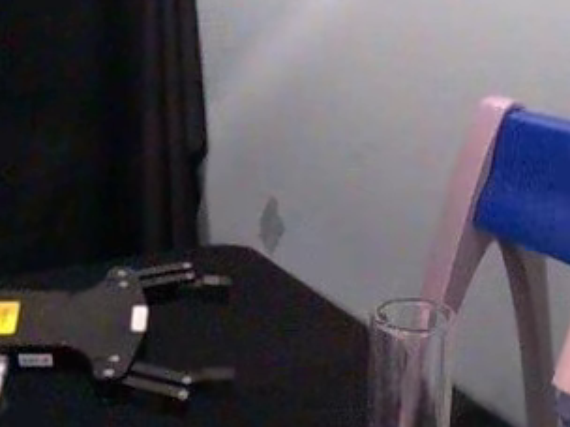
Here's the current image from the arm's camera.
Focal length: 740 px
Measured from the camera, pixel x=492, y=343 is 59.6 centimeters away.
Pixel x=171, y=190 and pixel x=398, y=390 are 96.3 centimeters apart.
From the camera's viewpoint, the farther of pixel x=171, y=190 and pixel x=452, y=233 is pixel x=171, y=190.
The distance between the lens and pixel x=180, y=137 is 106.5 centimeters.
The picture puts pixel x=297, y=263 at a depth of 88.7 centimeters.
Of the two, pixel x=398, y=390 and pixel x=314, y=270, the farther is pixel x=314, y=270.
